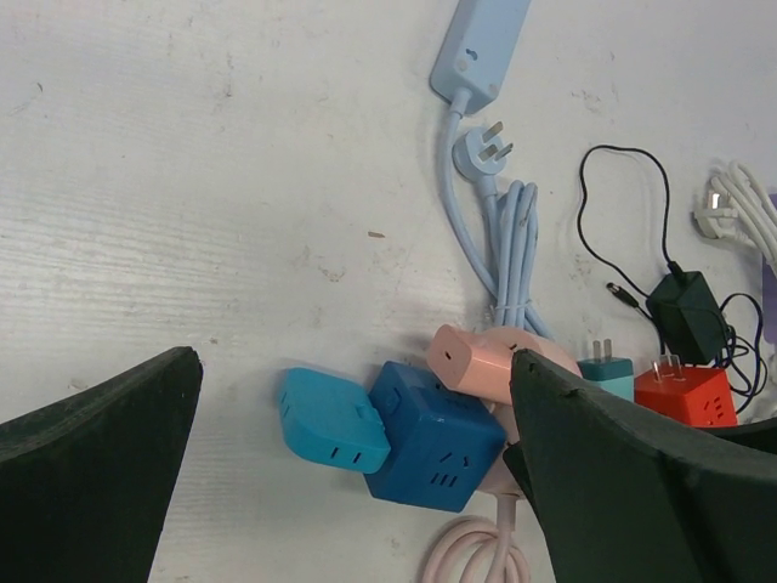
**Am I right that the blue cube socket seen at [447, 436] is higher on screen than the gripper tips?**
No

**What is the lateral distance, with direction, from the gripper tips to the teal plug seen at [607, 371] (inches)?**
7.3 in right

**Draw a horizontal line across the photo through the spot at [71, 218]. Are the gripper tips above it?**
No

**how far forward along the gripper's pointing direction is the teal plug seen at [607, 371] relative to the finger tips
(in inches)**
5.2 in

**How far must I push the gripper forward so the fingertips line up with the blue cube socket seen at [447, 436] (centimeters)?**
3.8 cm

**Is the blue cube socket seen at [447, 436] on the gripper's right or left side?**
Right

